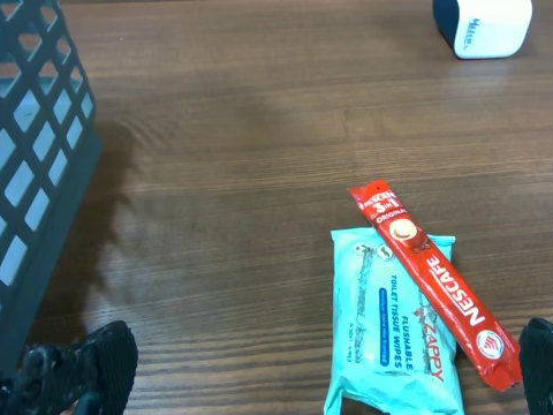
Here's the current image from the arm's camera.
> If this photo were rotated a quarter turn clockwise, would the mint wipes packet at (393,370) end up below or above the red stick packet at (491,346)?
Above
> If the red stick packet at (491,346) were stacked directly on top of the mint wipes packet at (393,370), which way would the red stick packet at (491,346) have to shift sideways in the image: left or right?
Left
